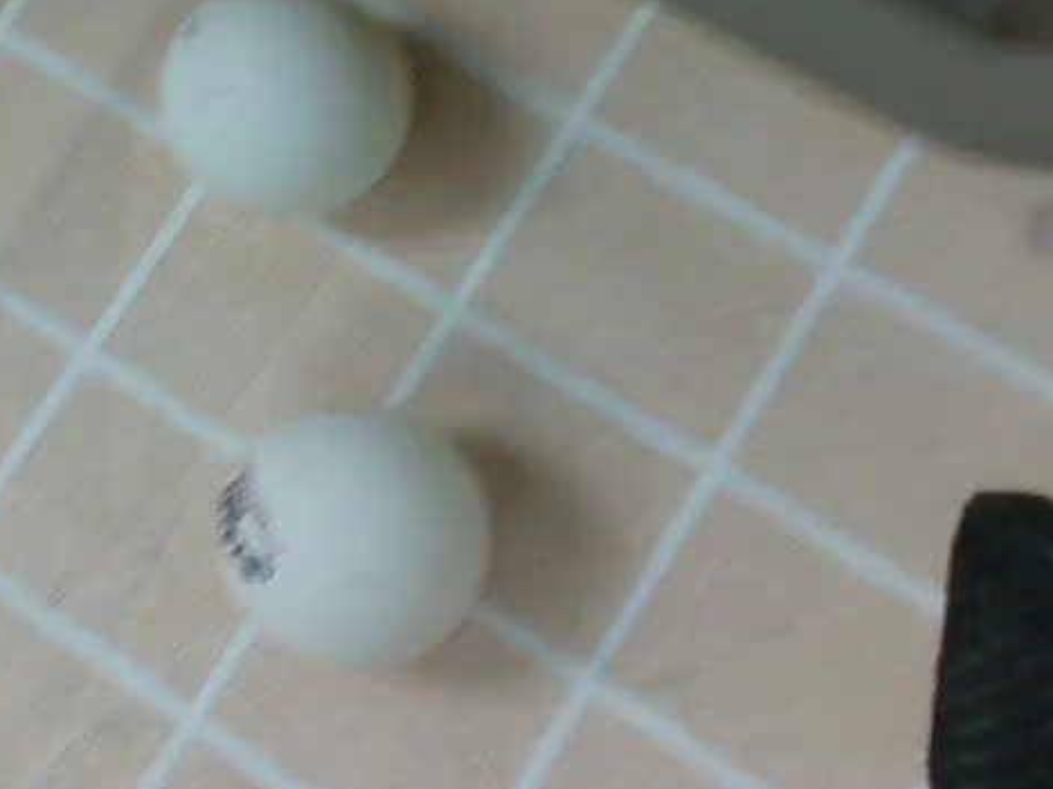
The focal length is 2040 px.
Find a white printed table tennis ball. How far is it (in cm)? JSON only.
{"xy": [354, 509], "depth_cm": 28.7}
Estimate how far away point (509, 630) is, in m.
0.32
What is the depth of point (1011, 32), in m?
0.33
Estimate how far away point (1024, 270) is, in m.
0.32
